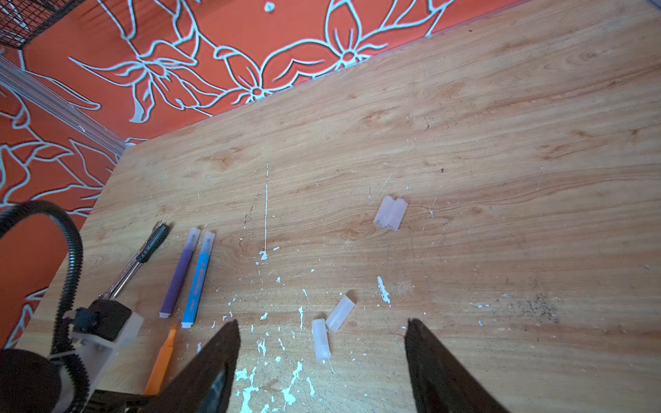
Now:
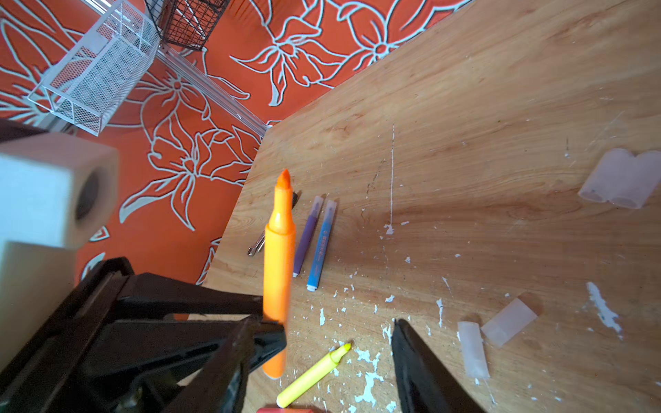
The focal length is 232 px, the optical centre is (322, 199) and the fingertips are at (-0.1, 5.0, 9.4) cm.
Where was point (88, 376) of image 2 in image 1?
out of view
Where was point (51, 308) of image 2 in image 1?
out of view
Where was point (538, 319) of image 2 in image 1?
[355, 306]
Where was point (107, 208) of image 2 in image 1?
out of view
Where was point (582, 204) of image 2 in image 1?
[376, 228]
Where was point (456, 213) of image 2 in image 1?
[311, 238]
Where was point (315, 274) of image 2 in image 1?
[191, 309]
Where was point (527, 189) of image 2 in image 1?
[351, 219]
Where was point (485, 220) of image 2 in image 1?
[329, 242]
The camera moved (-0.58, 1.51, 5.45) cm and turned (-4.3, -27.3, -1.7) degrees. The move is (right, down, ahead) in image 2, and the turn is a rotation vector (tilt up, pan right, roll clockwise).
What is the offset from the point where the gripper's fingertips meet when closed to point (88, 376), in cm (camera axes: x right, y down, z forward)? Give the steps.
Match in image 1: out of view, so can't triangulate
Depth by eye ≈ 8.8 cm
Right of the camera ≈ -8.9 cm
Down from the camera ≈ 6.3 cm
From the fingertips = (right, down, depth) − fingertips = (-8.9, 6.3, 8.8) − (-0.1, 5.0, 9.4) = (-8.8, 1.3, -0.6) cm
Between the fingers? no
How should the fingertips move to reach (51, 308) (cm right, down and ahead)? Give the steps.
Match in image 1: out of view, so can't triangulate
Depth by eye ≈ 10.3 cm
Right of the camera ≈ -12.1 cm
Down from the camera ≈ 4.6 cm
From the fingertips = (right, down, depth) − fingertips = (-12.1, 4.6, 10.3) − (-0.1, 5.0, 9.4) = (-12.0, -0.4, 0.9) cm
Between the fingers? no
